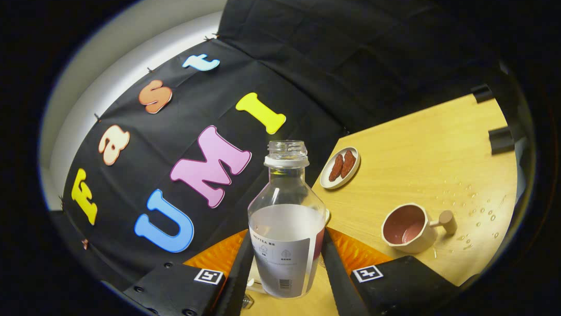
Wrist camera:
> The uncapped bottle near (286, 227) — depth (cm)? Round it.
~10 cm
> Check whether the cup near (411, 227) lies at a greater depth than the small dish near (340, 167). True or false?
False
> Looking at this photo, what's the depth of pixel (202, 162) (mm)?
~746 mm
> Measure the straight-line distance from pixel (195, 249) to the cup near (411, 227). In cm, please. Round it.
~81 cm
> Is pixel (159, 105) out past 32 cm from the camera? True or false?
True
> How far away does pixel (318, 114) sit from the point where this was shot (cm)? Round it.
~107 cm
